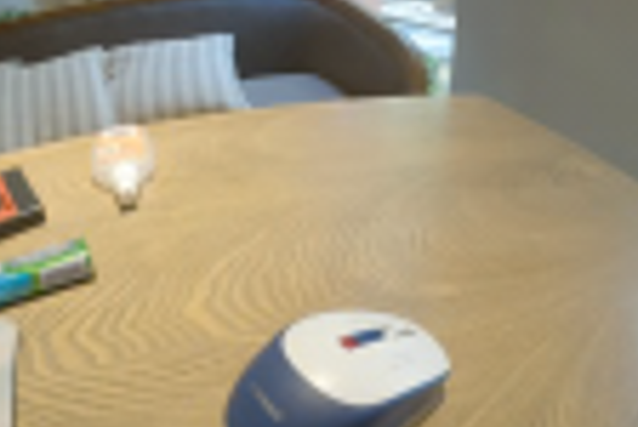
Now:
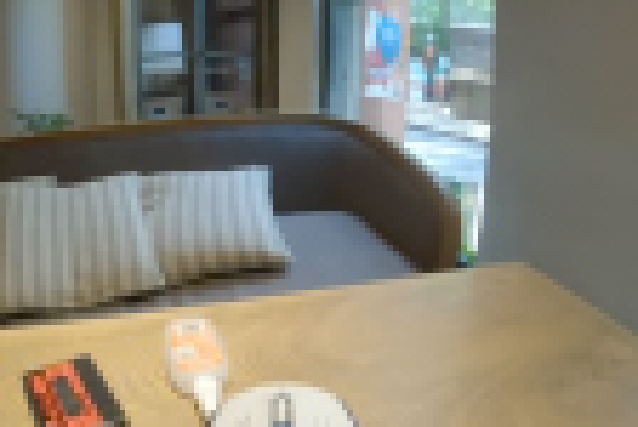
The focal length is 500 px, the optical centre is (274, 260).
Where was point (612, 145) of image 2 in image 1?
[581, 4]
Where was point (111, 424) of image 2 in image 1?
[25, 213]
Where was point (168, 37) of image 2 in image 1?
out of view
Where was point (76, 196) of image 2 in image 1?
[39, 73]
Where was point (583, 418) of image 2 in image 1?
[541, 214]
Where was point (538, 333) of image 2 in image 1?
[492, 143]
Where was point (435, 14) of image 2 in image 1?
out of view
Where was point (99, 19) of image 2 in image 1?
out of view
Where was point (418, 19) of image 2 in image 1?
out of view
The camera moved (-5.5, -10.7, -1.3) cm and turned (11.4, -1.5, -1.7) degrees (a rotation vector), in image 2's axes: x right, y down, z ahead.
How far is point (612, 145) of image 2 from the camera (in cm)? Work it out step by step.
Same point in image 1: (581, 4)
Lens distortion: too large to triangulate
Depth ≈ 90.7 cm
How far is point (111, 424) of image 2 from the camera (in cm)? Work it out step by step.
Same point in image 1: (25, 213)
Lens distortion: too large to triangulate
Depth ≈ 38.8 cm
